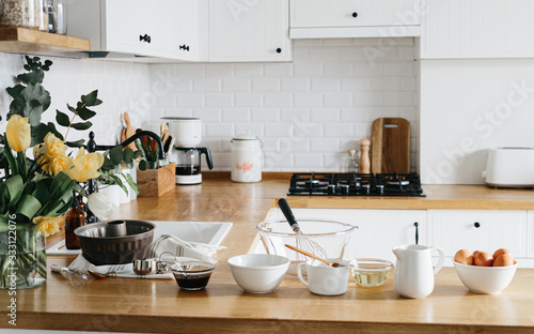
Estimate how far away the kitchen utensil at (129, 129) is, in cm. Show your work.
Edges: (126, 112), (129, 148)
True size ≈ 20.9 cm
Size in pixels = √((129 - 126)² + (148 - 112)²) = 36 px
Focal length ≈ 670 px
Distance from the camera = focal length · true size / size in pixels = 670 · 20.9 / 36 = 389.0 cm
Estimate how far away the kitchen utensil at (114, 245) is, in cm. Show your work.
Edges: (74, 231), (155, 228)
True size ≈ 24.7 cm
Size in pixels = √((155 - 74)² + (231 - 228)²) = 81 px
Distance from the camera = focal length · true size / size in pixels = 670 · 24.7 / 81 = 204.3 cm
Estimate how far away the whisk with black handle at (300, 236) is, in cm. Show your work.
Edges: (278, 199), (323, 258)
True size ≈ 21.2 cm
Size in pixels = √((323 - 278)² + (258 - 199)²) = 74 px
Distance from the camera = focal length · true size / size in pixels = 670 · 21.2 / 74 = 191.9 cm
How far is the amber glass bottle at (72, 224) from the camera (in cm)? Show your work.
Edges: (75, 198), (75, 249)
True size ≈ 17.8 cm
Size in pixels = 249 - 198 = 51 px
Distance from the camera = focal length · true size / size in pixels = 670 · 17.8 / 51 = 233.8 cm
